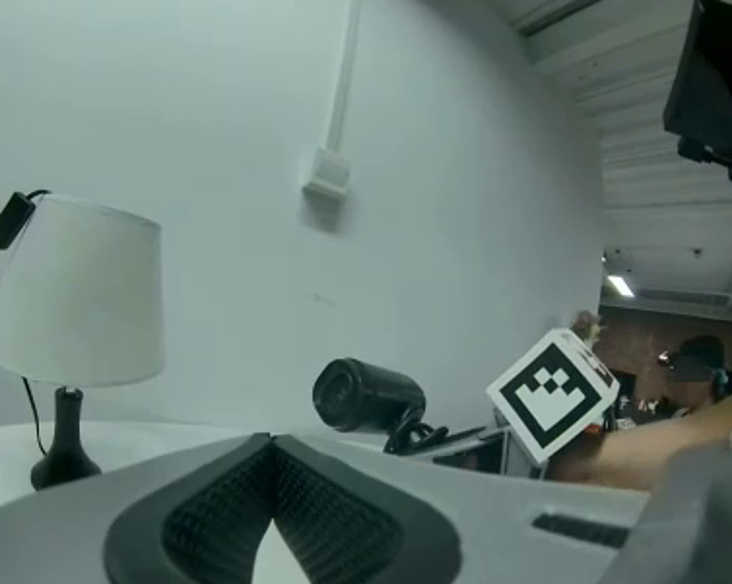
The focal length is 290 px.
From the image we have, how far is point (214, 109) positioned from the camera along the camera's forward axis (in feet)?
1.572

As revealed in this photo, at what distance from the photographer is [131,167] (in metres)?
0.398

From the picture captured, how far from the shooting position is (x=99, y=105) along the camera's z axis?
0.347m

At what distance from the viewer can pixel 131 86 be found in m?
0.378

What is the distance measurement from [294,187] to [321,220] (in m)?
0.092

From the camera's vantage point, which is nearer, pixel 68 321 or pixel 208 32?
pixel 68 321

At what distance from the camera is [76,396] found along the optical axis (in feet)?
0.744

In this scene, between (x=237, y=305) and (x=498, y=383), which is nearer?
(x=498, y=383)

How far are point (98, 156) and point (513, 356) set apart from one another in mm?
1378

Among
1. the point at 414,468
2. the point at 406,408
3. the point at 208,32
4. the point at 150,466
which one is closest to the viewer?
the point at 150,466

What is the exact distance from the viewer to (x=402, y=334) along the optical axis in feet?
2.564

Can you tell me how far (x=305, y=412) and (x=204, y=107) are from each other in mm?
700

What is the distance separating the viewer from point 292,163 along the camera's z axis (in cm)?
58.2

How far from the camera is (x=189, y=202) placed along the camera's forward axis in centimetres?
46.8

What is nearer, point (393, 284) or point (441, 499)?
point (441, 499)

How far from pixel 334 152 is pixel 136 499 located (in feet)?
2.263

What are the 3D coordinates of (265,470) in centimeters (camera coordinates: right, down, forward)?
(-3.2, 6.3, 8.8)

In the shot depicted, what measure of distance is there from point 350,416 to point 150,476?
0.709ft

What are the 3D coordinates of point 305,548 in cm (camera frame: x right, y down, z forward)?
(-1.4, 8.7, 7.9)

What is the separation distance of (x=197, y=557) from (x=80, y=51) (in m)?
0.794

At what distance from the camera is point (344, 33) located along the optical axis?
0.641 metres

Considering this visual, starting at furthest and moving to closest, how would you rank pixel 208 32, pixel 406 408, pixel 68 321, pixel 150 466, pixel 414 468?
pixel 208 32 > pixel 406 408 > pixel 68 321 > pixel 414 468 > pixel 150 466

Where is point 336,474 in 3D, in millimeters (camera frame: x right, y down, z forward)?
(-6, 53, 77)
